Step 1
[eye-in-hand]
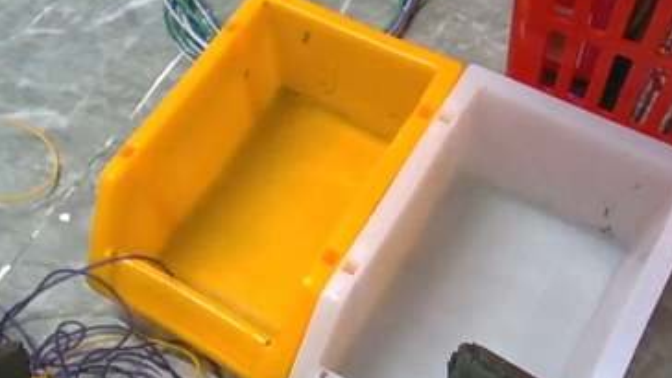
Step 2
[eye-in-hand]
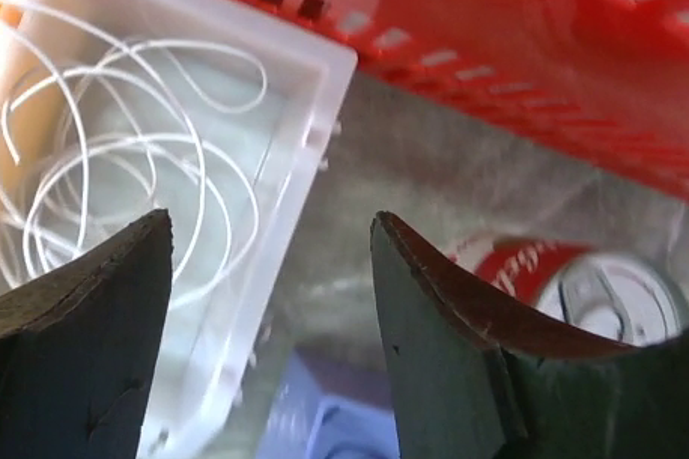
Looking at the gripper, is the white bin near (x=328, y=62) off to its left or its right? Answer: I'd say right.
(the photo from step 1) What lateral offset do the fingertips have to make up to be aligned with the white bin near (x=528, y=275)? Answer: Should be 0.143 m right.
